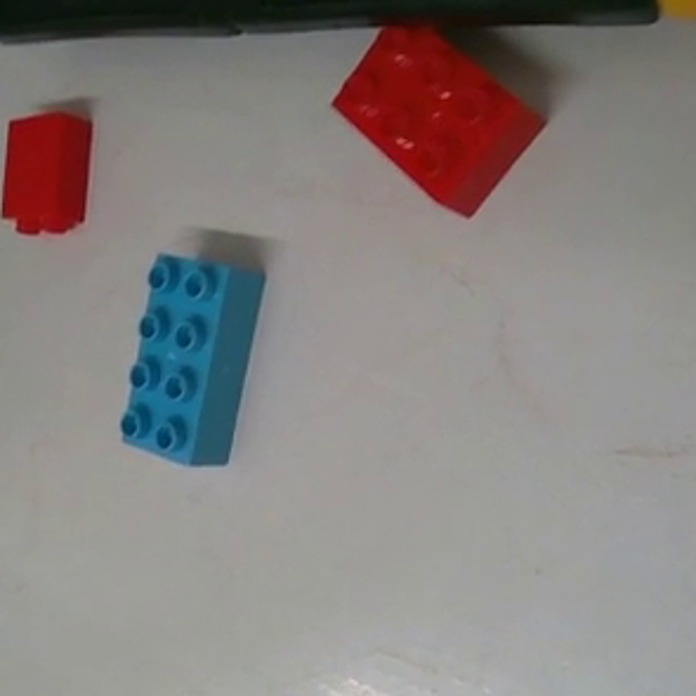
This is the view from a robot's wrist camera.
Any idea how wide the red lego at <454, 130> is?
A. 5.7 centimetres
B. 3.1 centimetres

B.

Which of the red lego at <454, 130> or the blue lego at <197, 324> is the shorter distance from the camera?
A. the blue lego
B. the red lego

B.

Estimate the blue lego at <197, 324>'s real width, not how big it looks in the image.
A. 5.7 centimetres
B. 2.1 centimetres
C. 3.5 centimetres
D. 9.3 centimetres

C.

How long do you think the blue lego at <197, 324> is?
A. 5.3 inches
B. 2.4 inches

B.

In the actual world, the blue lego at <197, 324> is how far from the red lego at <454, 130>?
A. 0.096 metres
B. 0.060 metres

A.

